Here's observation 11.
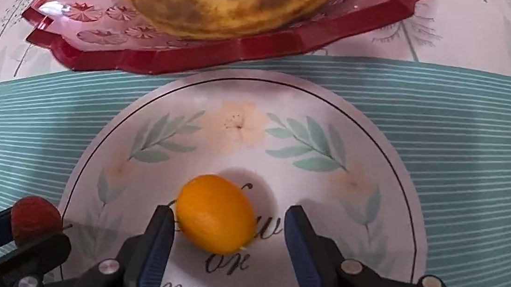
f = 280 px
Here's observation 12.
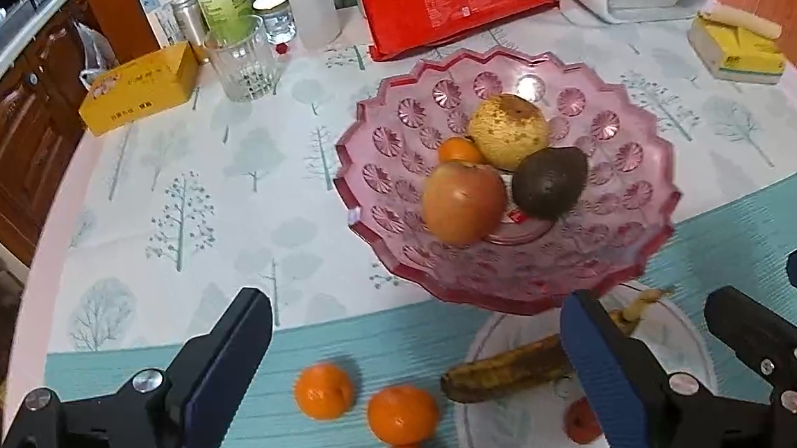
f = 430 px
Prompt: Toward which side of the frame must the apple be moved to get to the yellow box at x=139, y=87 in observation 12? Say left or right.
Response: Left.

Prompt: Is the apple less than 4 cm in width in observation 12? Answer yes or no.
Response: No.

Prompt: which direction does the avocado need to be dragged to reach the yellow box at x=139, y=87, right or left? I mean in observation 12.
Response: Left.

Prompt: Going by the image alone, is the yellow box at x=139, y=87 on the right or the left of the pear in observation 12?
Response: Left.

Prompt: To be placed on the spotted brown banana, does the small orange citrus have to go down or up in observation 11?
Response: Up.

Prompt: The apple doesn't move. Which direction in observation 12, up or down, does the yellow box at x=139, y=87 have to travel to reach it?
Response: Down.

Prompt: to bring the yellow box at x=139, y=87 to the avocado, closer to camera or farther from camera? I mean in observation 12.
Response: Closer.

